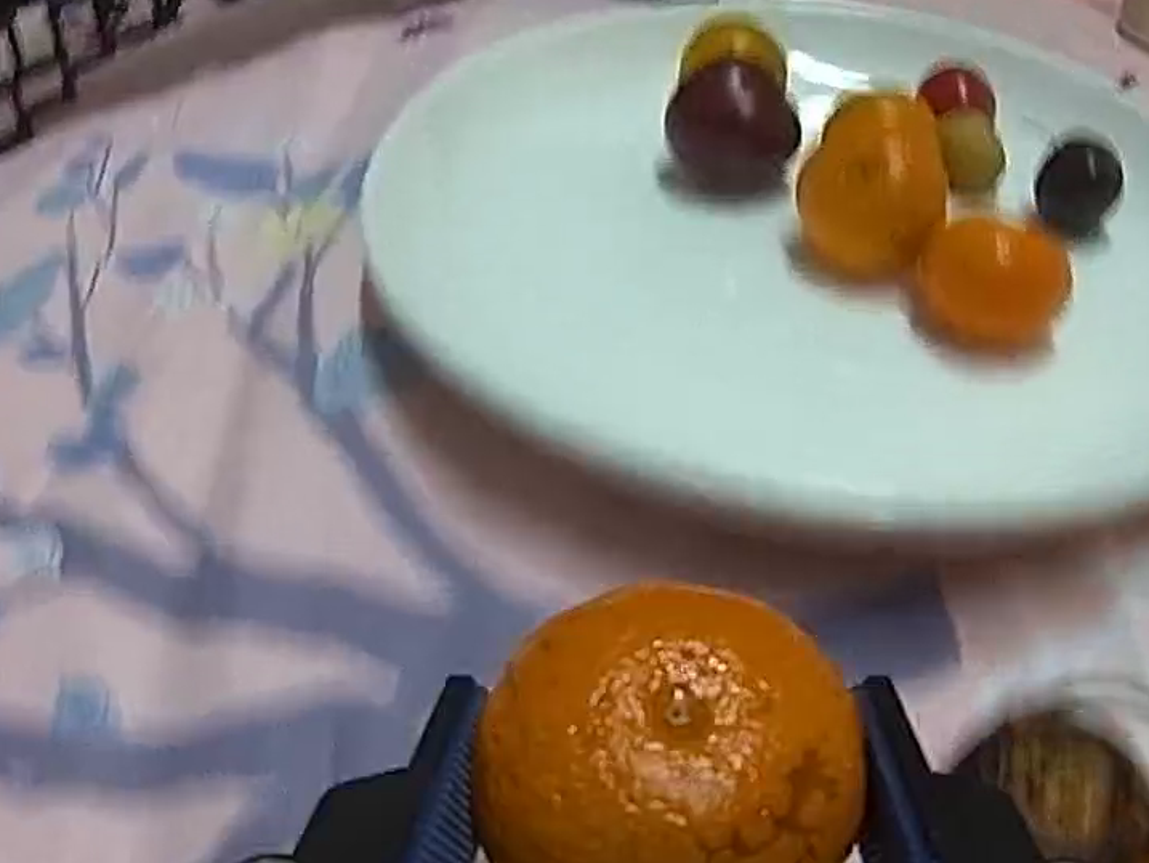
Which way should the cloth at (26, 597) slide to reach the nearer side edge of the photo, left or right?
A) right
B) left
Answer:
B)
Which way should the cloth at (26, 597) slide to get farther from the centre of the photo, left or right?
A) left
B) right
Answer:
A)
